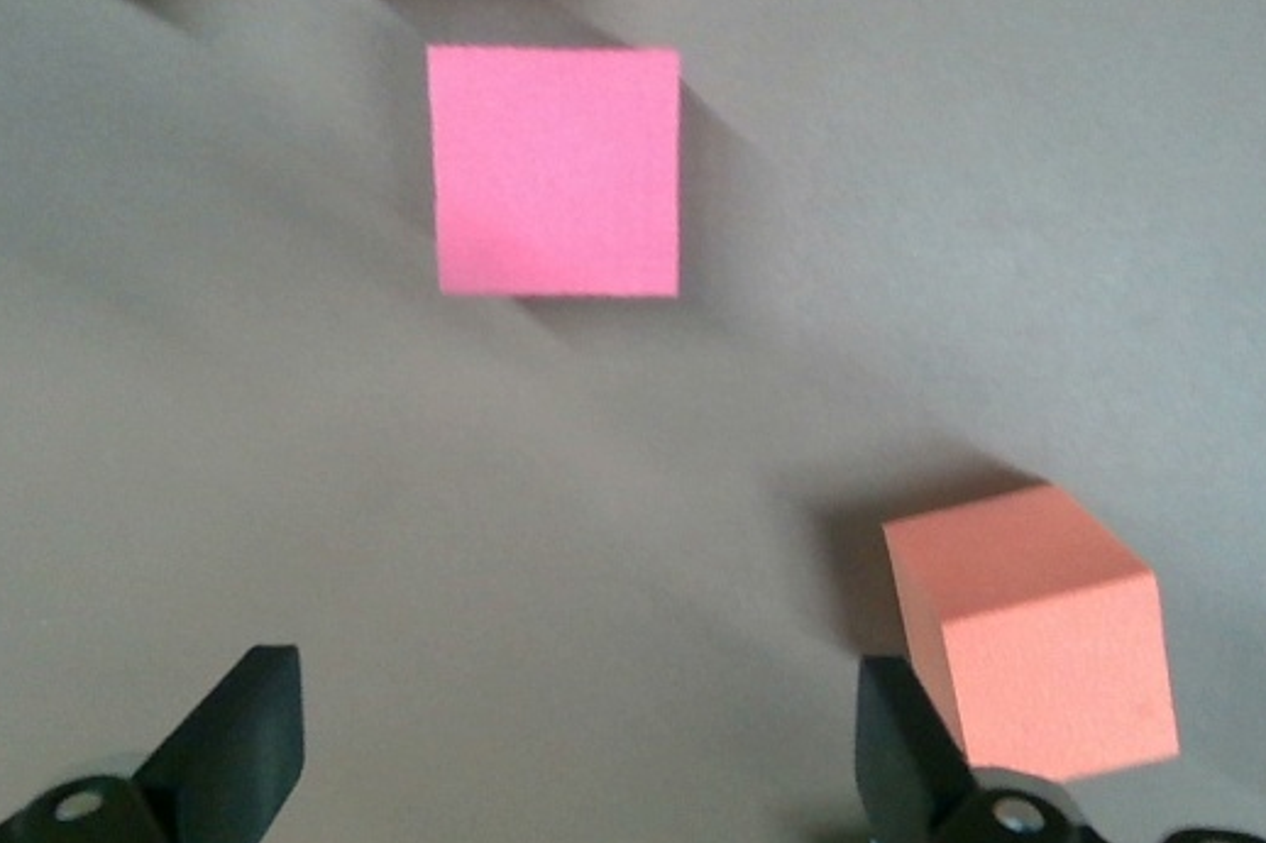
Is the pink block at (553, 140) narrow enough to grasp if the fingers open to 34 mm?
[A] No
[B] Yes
A
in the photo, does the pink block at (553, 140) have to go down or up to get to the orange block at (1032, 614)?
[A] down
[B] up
A
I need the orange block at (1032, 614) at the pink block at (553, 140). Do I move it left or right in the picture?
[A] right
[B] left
B
